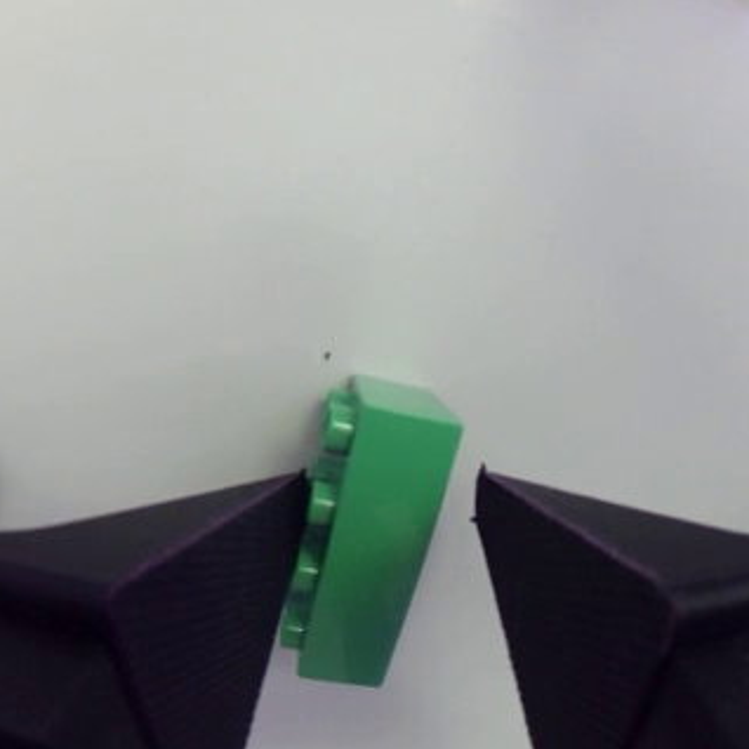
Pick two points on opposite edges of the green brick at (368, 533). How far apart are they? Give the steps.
Real size ≈ 2.0 cm
Opposite edges: (307, 519), (426, 547)
Size in the image = sqrt((426 - 307)^2 + (547 - 519)^2) = 122 px
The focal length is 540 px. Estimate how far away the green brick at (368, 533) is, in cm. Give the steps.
Distance from the camera = focal length * real size / size in the image = 540 * 2.0 / 122 = 8.9 cm
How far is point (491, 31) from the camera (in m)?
0.117
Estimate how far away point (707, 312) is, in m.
0.133
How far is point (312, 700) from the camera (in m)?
0.132
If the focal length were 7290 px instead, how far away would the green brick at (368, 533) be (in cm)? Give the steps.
Distance from the camera = focal length * real size / size in the image = 7290 * 2.0 / 122 = 119.5 cm
